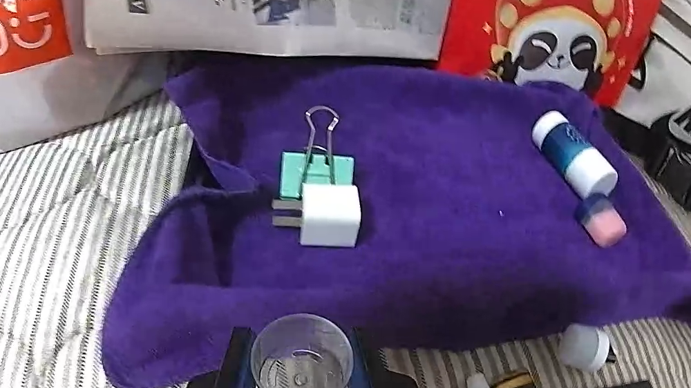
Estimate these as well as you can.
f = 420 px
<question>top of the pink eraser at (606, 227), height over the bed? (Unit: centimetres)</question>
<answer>approx. 2.3 cm</answer>
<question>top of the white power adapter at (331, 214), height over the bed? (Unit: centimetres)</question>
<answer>approx. 3.2 cm</answer>
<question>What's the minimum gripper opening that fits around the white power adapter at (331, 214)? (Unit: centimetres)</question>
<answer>approx. 2.9 cm</answer>
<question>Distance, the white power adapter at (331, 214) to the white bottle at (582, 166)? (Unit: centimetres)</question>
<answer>approx. 20.2 cm</answer>
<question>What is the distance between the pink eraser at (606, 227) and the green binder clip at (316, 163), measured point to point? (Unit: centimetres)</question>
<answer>approx. 20.2 cm</answer>
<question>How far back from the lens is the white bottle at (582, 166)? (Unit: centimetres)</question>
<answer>approx. 25.7 cm</answer>
